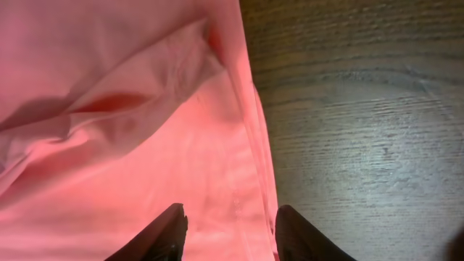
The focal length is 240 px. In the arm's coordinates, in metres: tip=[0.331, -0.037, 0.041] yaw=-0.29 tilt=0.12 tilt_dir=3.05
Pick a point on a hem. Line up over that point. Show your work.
Hem: pixel (251, 167)
Going straight down, the gripper lands at: (240, 152)
Error right in the picture ≈ 0.006 m
Error up in the picture ≈ -0.011 m
Picture right, in the arm's axes = (cos(yaw), sin(yaw)) = (cos(-0.29), sin(-0.29)) = (0.958, -0.286)
Picture up, in the arm's axes = (-sin(yaw), cos(yaw)) = (0.286, 0.958)
Move = error right · picture right + error up · picture up = 0.006 · (0.958, -0.286) + (-0.011) · (0.286, 0.958) = (0.003, -0.012) m
Goal = tip + move = (0.331, -0.037) + (0.003, -0.012) = (0.334, -0.049) m
Distance to move = √(0.003² + (-0.012)²) = 0.012 m
Lined up already (within 0.02 m)? 0.012 < 0.02, so yes
